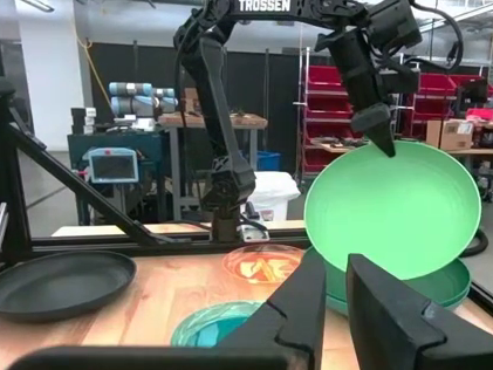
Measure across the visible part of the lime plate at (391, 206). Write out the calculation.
True size ≈ 24.7 cm
Opposite edges: (307, 198), (479, 219)
Size in the image = sqrt((479 - 307)^2 + (219 - 198)^2) = 173 px
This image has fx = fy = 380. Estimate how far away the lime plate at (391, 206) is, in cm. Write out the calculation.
Distance = focal length * true size / size in the image = 380 * 24.7 / 173 = 54.3 cm
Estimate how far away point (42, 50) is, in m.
3.810
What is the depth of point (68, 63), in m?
3.891
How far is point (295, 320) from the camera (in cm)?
6.6
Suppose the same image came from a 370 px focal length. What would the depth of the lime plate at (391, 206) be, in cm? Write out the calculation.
Distance = focal length * true size / size in the image = 370 * 24.7 / 173 = 52.8 cm
